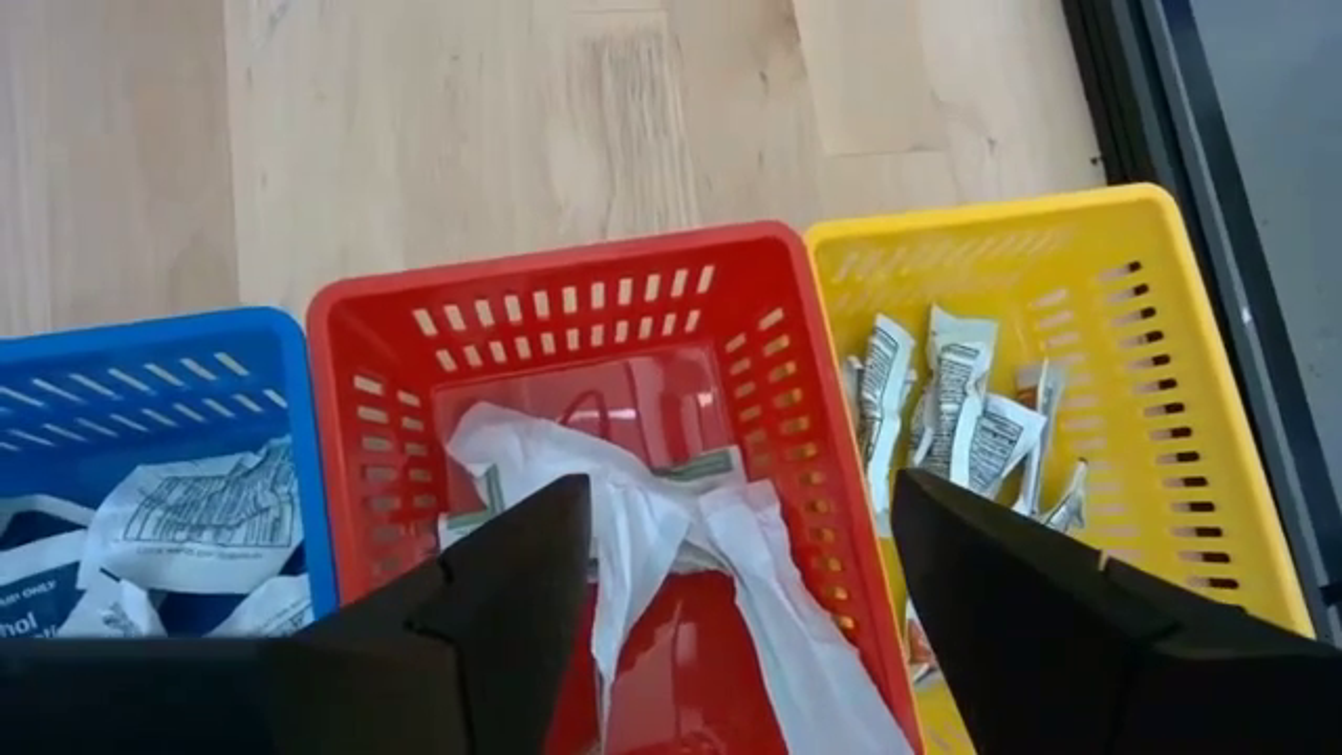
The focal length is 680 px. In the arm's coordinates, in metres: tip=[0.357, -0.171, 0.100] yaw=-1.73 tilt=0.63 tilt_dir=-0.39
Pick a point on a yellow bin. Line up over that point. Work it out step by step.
Yellow bin: at (1049, 275)
Going straight down, the gripper lands at: (664, 522)
Error right in the picture ≈ 0.121 m
Error up in the picture ≈ 0.077 m
Picture right, in the arm's axes = (cos(yaw), sin(yaw)) = (cos(-1.73), sin(-1.73)) = (-0.159, -0.987)
Picture up, in the arm's axes = (-sin(yaw), cos(yaw)) = (0.987, -0.159)
Move = error right × picture right + error up × picture up = 0.121 × (-0.159, -0.987) + 0.077 × (0.987, -0.159) = (0.057, -0.132) m
Goal = tip + move = (0.357, -0.171) + (0.057, -0.132) = (0.414, -0.303) m
Length of the move = √(0.057² + (-0.132)²) = 0.144 m
Lined up before the move (within 0.02 m)? 0.144 ≥ 0.02, so no
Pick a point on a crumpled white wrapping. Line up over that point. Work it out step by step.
Crumpled white wrapping: at (632, 527)
Going straight down, the gripper lands at: (664, 522)
Error right in the picture ≈ -0.009 m
Error up in the picture ≈ -0.001 m
Picture right, in the arm's axes = (cos(yaw), sin(yaw)) = (cos(-1.73), sin(-1.73)) = (-0.159, -0.987)
Picture up, in the arm's axes = (-sin(yaw), cos(yaw)) = (0.987, -0.159)
Move = error right × picture right + error up × picture up = -0.009 × (-0.159, -0.987) + (-0.001) × (0.987, -0.159) = (0.000, 0.009) m
Goal = tip + move = (0.357, -0.171) + (0.000, 0.009) = (0.357, -0.162) m
Length of the move = √(0.000² + 0.009²) = 0.009 m
Lined up before the move (within 0.02 m)? 0.009 < 0.02, so yes
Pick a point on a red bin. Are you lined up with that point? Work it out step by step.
Red bin: at (556, 315)
Going straight down, the gripper lands at: (664, 522)
Error right in the picture ≈ -0.032 m
Error up in the picture ≈ 0.052 m
Picture right, in the arm's axes = (cos(yaw), sin(yaw)) = (cos(-1.73), sin(-1.73)) = (-0.159, -0.987)
Picture up, in the arm's axes = (-sin(yaw), cos(yaw)) = (0.987, -0.159)
Move = error right × picture right + error up × picture up = -0.032 × (-0.159, -0.987) + 0.052 × (0.987, -0.159) = (0.056, 0.023) m
Goal = tip + move = (0.357, -0.171) + (0.056, 0.023) = (0.413, -0.148) m
Length of the move = √(0.056² + 0.023²) = 0.061 m
Lined up (within 0.02 m)? 0.061 ≥ 0.02, so no
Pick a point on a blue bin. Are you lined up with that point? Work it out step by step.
Blue bin: at (126, 378)
Going straight down, the gripper lands at: (664, 522)
Error right in the picture ≈ -0.124 m
Error up in the picture ≈ 0.028 m
Picture right, in the arm's axes = (cos(yaw), sin(yaw)) = (cos(-1.73), sin(-1.73)) = (-0.159, -0.987)
Picture up, in the arm's axes = (-sin(yaw), cos(yaw)) = (0.987, -0.159)
Move = error right × picture right + error up × picture up = -0.124 × (-0.159, -0.987) + 0.028 × (0.987, -0.159) = (0.047, 0.118) m
Goal = tip + move = (0.357, -0.171) + (0.047, 0.118) = (0.404, -0.053) m
Length of the move = √(0.047² + 0.118²) = 0.127 m
Lined up (within 0.02 m)? 0.127 ≥ 0.02, so no
